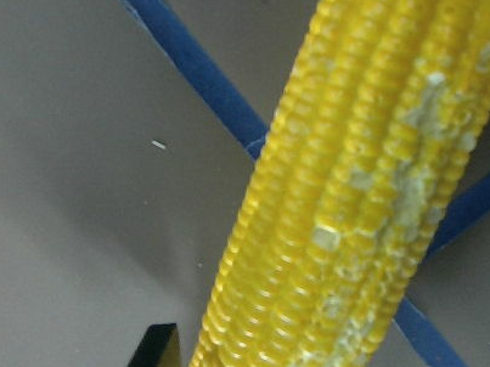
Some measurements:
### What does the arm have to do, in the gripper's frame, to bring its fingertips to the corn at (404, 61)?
1.0 centimetres to the right, 7.6 centimetres up, 2.5 centimetres back

